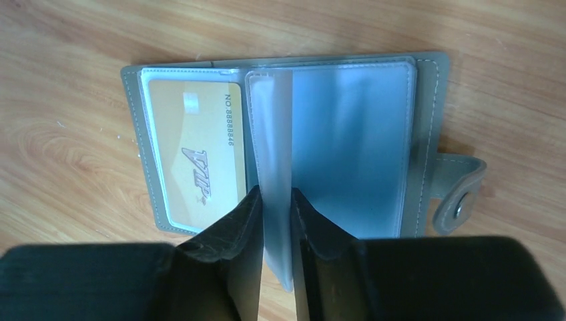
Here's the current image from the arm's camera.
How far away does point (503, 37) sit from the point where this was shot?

10.2 centimeters

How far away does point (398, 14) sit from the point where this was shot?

11.0 centimeters

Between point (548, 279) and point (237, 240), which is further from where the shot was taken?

point (548, 279)

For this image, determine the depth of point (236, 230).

8.7 centimeters

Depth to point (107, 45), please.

16.2 centimeters

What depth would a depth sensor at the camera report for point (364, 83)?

11.6 centimeters

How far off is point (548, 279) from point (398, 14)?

13.1 centimeters

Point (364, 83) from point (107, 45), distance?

14.4 centimeters

